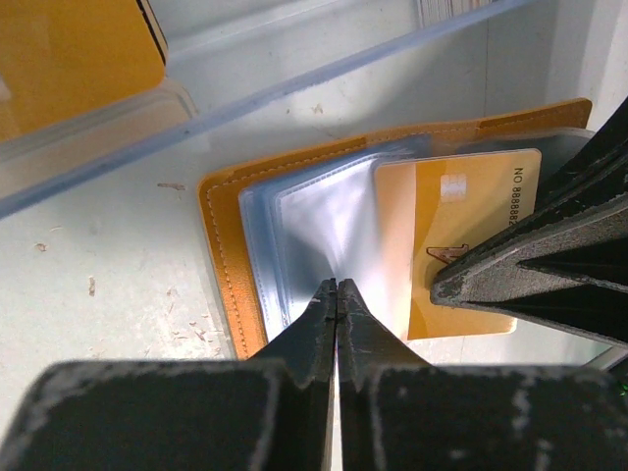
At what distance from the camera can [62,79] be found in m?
0.066

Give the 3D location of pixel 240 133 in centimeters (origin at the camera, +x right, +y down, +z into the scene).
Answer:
(-2.1, -2.9, 12.4)

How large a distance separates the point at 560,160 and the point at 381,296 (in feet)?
0.278

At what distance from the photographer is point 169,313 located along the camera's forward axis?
0.140 metres

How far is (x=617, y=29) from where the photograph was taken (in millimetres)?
175

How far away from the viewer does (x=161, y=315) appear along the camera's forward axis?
139mm

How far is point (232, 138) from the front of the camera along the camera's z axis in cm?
12.3

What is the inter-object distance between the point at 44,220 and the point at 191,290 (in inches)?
1.81

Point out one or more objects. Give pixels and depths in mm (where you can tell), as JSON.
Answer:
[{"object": "gold credit card", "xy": [472, 211], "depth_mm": 145}, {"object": "orange-centred clear case", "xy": [21, 69]}]

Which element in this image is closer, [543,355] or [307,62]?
[307,62]

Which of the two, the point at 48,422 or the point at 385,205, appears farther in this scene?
the point at 385,205

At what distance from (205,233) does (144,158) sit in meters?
0.029

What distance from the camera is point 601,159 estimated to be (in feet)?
0.431

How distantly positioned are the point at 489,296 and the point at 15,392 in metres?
0.158

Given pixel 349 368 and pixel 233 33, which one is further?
pixel 233 33

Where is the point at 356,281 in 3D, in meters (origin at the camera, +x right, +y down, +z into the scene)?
(0.016, 0.017, 0.156)

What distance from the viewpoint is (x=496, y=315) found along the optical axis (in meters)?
0.162

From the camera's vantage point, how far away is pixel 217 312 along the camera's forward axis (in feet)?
0.485
